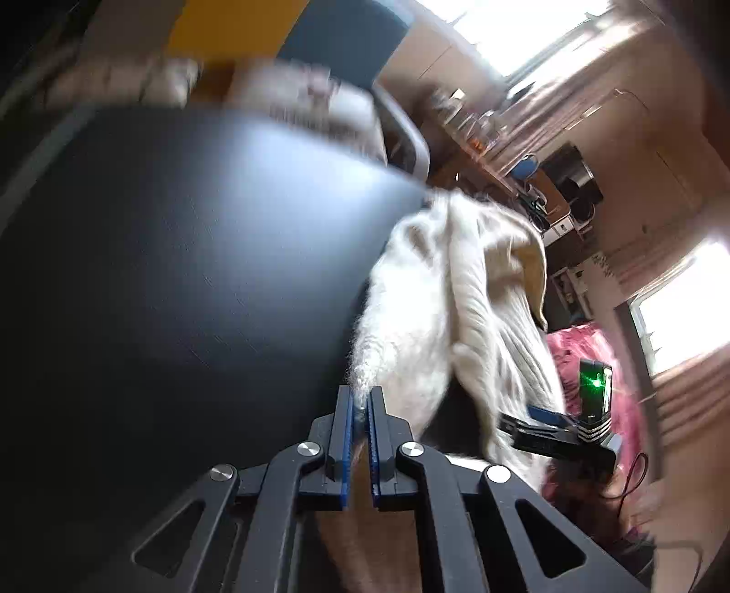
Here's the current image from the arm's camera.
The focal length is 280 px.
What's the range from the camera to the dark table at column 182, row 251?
0.192 m, roughly.
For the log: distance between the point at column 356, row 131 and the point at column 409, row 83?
It's about 0.678 m.
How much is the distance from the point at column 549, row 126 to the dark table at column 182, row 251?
Approximately 1.757 m.
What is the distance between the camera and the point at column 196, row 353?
Estimated at 0.171 m.
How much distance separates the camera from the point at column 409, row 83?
Looks like 0.956 m.
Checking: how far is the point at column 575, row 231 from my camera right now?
Maybe 1.763 m.
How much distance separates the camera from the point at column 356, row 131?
Looks like 0.674 m.
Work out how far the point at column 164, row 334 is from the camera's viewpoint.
It's 0.162 m away.
